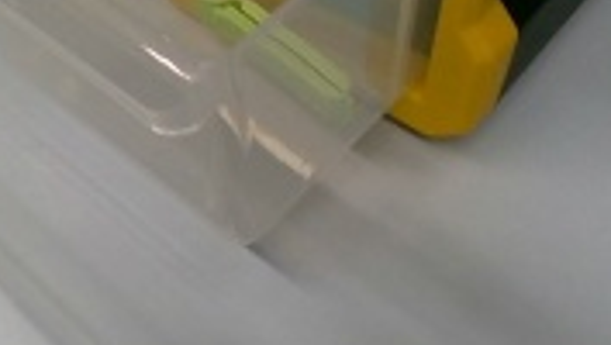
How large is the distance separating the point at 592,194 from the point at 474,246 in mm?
41

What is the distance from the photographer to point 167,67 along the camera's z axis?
143mm

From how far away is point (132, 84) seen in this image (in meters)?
0.15

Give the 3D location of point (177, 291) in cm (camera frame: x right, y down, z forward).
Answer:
(-3.9, 3.6, 22.4)

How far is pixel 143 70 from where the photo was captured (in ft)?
0.48

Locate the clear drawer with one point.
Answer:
(146,43)

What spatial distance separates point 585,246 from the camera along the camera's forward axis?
23.6cm

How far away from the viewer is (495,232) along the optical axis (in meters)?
0.24

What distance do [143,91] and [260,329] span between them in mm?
95

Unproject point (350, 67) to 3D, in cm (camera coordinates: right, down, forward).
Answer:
(1.0, -2.6, 19.1)

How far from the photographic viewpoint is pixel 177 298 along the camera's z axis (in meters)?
0.22

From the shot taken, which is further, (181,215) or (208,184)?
(181,215)

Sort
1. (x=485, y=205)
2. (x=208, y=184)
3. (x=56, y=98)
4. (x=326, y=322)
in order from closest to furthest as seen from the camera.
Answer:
(x=208, y=184) → (x=326, y=322) → (x=485, y=205) → (x=56, y=98)

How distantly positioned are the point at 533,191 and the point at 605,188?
0.02m

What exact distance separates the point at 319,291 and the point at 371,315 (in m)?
0.02

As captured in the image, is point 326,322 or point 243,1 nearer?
point 326,322

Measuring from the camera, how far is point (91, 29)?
151 mm

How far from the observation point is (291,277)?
227 millimetres
